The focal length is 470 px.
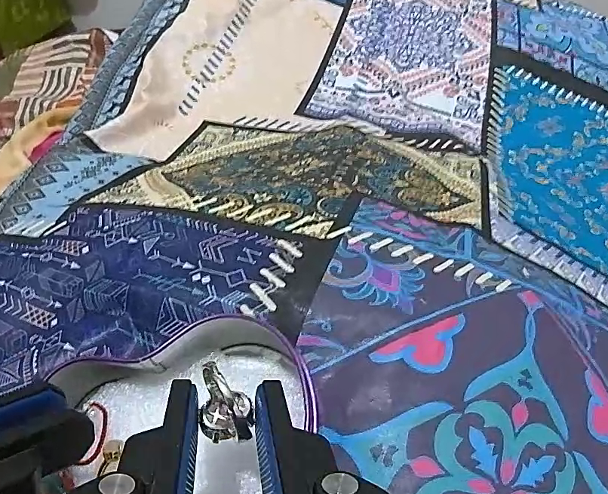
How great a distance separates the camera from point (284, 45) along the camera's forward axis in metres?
0.46

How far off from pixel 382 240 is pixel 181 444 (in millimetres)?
146

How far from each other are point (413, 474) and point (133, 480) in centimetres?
10.3

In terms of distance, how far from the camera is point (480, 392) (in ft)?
0.52

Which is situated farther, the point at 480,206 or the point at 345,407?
the point at 480,206

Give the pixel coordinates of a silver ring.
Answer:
[220, 415]

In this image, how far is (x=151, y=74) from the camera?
405mm

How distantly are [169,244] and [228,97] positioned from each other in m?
0.26

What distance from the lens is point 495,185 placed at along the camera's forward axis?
0.30 meters

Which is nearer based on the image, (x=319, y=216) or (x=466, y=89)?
(x=319, y=216)

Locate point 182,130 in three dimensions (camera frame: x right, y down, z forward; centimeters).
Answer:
(-10.3, -10.3, 38.9)

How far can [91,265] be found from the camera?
0.663 ft

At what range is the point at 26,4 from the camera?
1174mm

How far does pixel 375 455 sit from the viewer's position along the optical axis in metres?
0.15

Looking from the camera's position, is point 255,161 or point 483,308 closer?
point 483,308

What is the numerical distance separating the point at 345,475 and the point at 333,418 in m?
0.08

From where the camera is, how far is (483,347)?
0.17 metres

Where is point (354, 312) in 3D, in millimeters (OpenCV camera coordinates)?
(20, 25, 178)
